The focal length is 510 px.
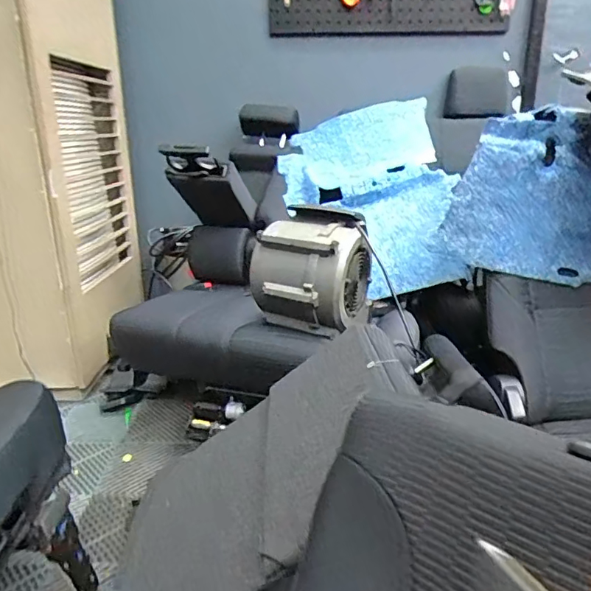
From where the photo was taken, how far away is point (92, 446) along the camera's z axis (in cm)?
130.3

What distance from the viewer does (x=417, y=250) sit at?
1413mm

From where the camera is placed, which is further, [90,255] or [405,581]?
[90,255]

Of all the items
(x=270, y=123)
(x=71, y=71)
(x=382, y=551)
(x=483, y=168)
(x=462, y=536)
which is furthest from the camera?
(x=270, y=123)

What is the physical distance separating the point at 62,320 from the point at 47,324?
49mm

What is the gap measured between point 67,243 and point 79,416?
18.92 inches

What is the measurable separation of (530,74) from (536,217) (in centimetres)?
95.6

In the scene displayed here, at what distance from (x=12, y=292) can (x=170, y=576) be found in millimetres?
980

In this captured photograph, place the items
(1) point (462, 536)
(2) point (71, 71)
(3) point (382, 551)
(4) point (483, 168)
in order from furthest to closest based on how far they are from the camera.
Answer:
(2) point (71, 71) > (4) point (483, 168) > (3) point (382, 551) > (1) point (462, 536)

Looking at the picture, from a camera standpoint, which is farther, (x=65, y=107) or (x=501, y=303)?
(x=65, y=107)

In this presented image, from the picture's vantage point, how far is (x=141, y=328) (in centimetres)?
122.7

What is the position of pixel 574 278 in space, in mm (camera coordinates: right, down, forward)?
(684, -42, 1254)

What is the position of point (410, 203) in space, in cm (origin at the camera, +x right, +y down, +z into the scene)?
(33.0, -26.7, 147.4)

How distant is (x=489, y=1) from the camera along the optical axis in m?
1.722

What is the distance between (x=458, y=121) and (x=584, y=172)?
0.765 metres

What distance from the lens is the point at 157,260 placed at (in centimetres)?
181.6

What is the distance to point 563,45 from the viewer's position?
73.48 inches

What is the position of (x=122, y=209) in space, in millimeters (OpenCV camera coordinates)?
(-578, -287, 1711)

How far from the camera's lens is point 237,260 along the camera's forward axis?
153.7 centimetres

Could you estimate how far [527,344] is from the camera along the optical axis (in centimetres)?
123.3

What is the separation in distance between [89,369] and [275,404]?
80.6cm

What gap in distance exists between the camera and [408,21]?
1746mm

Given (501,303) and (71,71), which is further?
(71,71)
